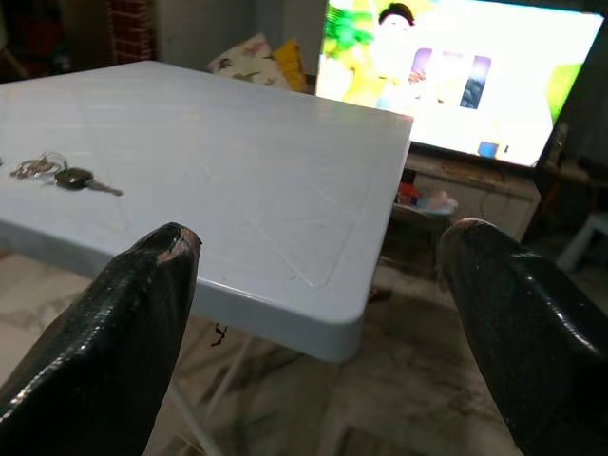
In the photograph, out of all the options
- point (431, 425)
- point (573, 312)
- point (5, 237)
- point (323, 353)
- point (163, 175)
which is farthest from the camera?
point (431, 425)

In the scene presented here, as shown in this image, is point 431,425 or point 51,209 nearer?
point 51,209

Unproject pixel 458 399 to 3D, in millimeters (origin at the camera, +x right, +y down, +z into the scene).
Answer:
(427, 474, 1045)

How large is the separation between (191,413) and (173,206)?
51.6 centimetres

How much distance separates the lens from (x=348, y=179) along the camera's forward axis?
1.715ft

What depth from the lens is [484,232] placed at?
0.089 meters

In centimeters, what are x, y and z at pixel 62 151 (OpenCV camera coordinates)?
(-31.3, -9.8, 49.5)

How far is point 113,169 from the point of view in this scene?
0.465m

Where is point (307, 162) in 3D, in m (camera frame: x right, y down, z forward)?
(0.006, -0.092, 0.558)

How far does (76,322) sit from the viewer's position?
0.200ft

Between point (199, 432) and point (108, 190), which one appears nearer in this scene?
point (108, 190)

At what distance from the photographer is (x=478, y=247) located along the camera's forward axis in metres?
0.087

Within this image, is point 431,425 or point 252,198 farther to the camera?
point 431,425

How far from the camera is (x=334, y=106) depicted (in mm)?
917

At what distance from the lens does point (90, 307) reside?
64 millimetres

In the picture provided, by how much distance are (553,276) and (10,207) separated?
0.452 meters

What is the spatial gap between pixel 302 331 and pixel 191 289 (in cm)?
20.7

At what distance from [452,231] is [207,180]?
40.3 centimetres

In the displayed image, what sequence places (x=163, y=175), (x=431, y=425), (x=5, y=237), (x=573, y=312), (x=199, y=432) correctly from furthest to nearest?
(x=431, y=425), (x=199, y=432), (x=163, y=175), (x=5, y=237), (x=573, y=312)

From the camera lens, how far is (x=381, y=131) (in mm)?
814

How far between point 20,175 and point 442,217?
3.999 ft

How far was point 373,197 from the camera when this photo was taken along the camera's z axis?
48.4cm

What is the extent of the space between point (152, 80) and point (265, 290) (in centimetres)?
80.8
